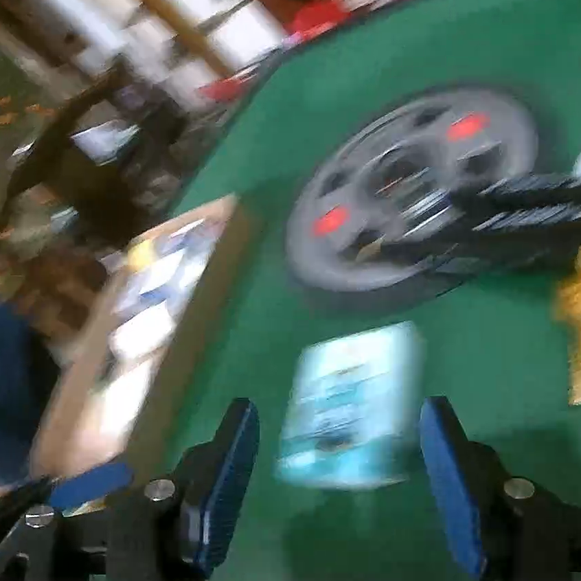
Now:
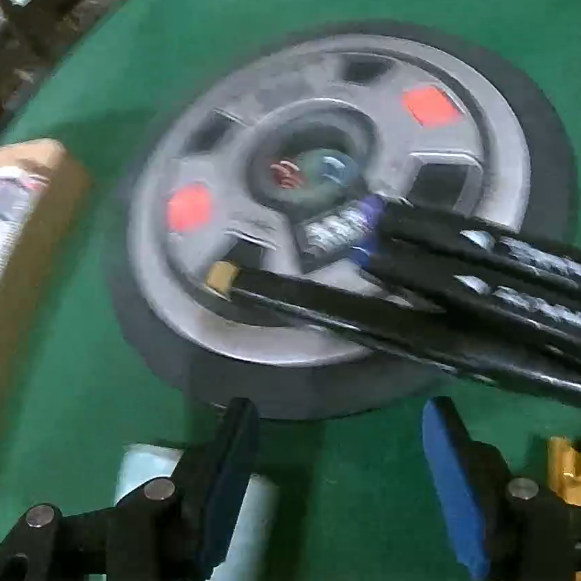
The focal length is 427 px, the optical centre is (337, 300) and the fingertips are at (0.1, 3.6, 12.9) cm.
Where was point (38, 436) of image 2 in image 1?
[232, 374]
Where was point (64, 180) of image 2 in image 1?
[239, 221]
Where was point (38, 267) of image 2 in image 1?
[225, 276]
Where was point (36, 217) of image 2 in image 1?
[220, 246]
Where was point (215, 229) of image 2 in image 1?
[349, 227]
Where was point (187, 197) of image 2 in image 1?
[329, 215]
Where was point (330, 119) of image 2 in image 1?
[412, 150]
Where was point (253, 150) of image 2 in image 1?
[366, 181]
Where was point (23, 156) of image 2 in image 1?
[201, 214]
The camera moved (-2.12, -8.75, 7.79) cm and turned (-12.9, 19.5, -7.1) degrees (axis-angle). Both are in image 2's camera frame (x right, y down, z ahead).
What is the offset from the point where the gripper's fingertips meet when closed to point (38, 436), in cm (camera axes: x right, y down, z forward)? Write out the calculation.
Match in image 1: (232, 374)
Lens distortion: too large to triangulate
Depth by eye ≈ 17.0 cm
Right of the camera ≈ -15.2 cm
Down from the camera ≈ 6.9 cm
From the fingertips = (right, down, depth) - fingertips = (-15.2, 6.9, 17.0) - (0.1, 3.6, 12.9) = (-15.3, 3.3, 4.1) cm
Between the fingers? no
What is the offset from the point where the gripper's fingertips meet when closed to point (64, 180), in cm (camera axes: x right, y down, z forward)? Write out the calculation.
Match in image 1: (239, 221)
Lens distortion: too large to triangulate
Depth by eye ≈ 20.4 cm
Right of the camera ≈ -15.9 cm
Down from the camera ≈ -7.0 cm
From the fingertips = (right, down, depth) - fingertips = (-15.9, -7.0, 20.4) - (0.1, 3.6, 12.9) = (-16.0, -10.6, 7.5) cm
Between the fingers? no
